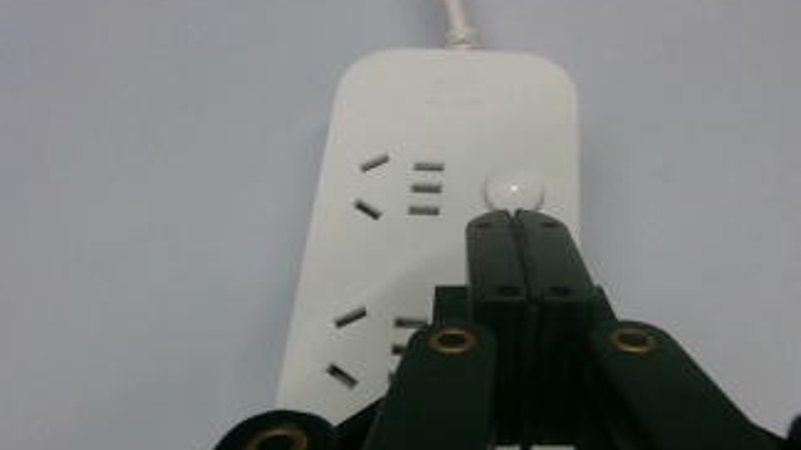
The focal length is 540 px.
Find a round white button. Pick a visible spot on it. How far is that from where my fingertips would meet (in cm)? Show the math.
Where the fingertips would meet: at (498, 258), depth: about 10.8 cm
Round white button: at (515, 186), depth: about 14.1 cm
Forward = object depth - fingertip depth = 14.1 - 10.8 = 3.3 cm
Right of the fingertips: about 0.6 cm
Down from the fingertips: about -2.0 cm
Total distance = sqrt(forward^2 + right^2 + down^2) = sqrt(3.3^2 + 0.6^2 + (-2.0)^2) = 3.9 cm
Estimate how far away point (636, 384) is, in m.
0.068
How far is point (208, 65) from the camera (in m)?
0.199
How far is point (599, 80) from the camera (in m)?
0.194
